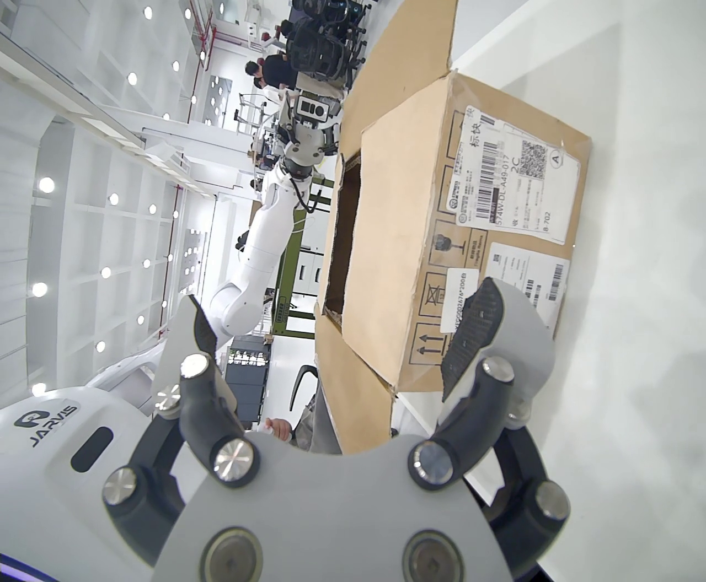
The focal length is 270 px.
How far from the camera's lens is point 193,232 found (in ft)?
21.99

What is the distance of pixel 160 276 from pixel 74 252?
7.874 ft

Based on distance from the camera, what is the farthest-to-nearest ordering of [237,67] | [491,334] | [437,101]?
[237,67]
[437,101]
[491,334]

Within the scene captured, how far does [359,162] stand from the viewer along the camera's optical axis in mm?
356

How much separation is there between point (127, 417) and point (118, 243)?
657.6cm

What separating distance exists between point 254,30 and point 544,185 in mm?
7859

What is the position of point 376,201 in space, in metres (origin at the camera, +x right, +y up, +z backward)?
(0.032, 0.075, -0.252)

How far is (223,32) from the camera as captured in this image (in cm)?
585.8

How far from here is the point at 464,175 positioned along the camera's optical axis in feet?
0.59

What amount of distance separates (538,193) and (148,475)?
0.28 meters

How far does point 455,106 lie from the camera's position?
6.76 inches

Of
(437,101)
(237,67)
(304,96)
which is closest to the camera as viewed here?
(437,101)

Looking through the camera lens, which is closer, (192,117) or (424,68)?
(424,68)

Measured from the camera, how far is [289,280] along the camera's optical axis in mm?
1036

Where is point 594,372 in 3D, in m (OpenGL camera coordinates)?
(0.210, -0.077, -0.199)

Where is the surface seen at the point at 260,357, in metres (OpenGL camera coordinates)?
(-1.737, -1.657, -5.513)

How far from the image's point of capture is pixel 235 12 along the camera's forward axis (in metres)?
5.52

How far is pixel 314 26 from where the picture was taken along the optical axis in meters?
3.13

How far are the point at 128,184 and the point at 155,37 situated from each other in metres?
2.90

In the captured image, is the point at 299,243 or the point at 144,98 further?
the point at 144,98

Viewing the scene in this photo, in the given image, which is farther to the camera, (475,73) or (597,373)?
(475,73)

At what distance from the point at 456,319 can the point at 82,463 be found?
1.409ft

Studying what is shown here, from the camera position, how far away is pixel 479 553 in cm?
4.3
